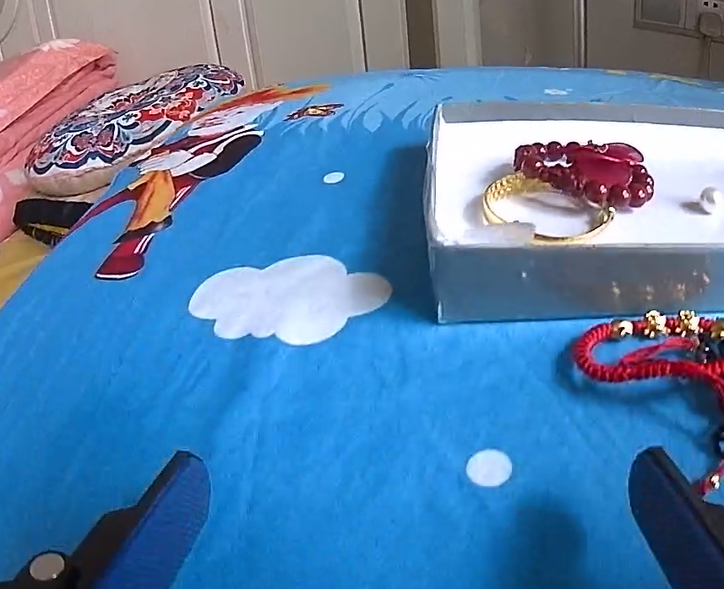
<question>Which is the far one, point column 40, row 95 or point column 588, row 276?</question>
<answer>Point column 40, row 95.</answer>
<question>Need depth of point column 110, row 417 from the camera. [cm]</question>
<answer>About 17.5 centimeters.</answer>
<question>Depth reading at point column 152, row 179 in cm?</question>
<answer>About 36.1 centimeters.</answer>
<question>Depth reading at point column 643, row 417 in cm?</question>
<answer>About 14.0 centimeters.</answer>
<question>Camera distance of point column 148, row 313 in cm?</question>
<answer>About 22.6 centimeters.</answer>
<question>What's the depth to point column 259, row 144 in cm?</question>
<answer>About 38.0 centimeters.</answer>
